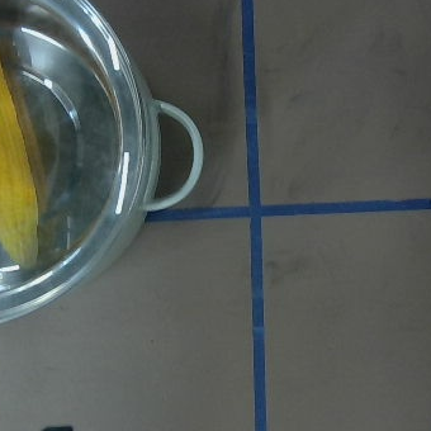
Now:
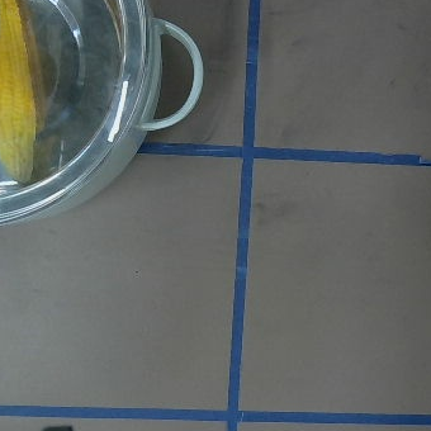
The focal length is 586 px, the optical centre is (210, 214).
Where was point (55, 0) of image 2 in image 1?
[48, 83]
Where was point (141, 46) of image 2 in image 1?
[137, 129]
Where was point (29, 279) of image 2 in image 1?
[44, 358]
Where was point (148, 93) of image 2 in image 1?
[149, 173]
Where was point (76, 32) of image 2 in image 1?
[72, 113]
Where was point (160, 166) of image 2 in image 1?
[167, 233]
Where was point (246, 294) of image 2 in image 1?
[265, 355]
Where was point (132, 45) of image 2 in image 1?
[128, 128]
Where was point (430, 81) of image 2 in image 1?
out of view
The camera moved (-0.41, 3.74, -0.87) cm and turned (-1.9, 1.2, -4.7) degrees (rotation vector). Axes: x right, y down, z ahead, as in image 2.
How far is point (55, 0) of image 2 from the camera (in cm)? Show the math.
Match in image 1: (48, 83)
Lens distortion: small
With the camera's turn undone = (48, 83) rotated by (1.9, -1.2, 4.7) degrees = (46, 48)
Shift in y = 48 - 0 = 48 px
Pixels from centre = 48 - 214 = -166 px
Depth = (focal length · move down - pixels from centre · move ahead) / shift = (586 · 3.74 - (-166) · (-0.87)) / 48 = (2191.64 - 144.42) / 48 = 2047.22 / 48 = 42.7 cm
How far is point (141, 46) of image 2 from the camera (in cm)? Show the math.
Match in image 1: (137, 129)
Lens distortion: small
With the camera's turn undone = (137, 129) rotated by (1.9, -1.2, 4.7) degrees = (132, 103)
Shift in y = 103 - 46 = 57 px
Pixels from centre = 103 - 214 = -111 px
Depth = (focal length · move down - pixels from centre · move ahead) / shift = (586 · 3.74 - (-111) · (-0.87)) / 57 = (2191.64 - 96.57) / 57 = 2095.07 / 57 = 36.8 cm
